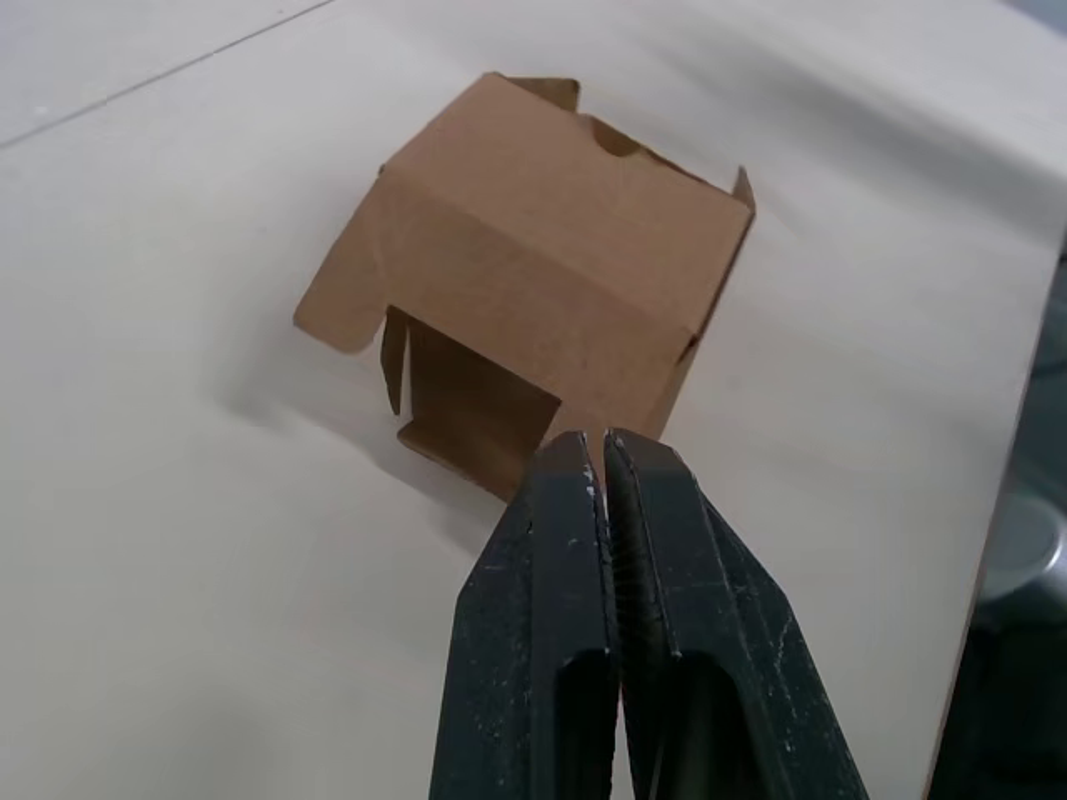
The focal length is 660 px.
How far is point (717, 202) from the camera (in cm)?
21.8
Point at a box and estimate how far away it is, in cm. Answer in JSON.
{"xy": [539, 259], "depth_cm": 18.4}
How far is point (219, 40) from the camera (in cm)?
32.0
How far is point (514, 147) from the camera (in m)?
0.208
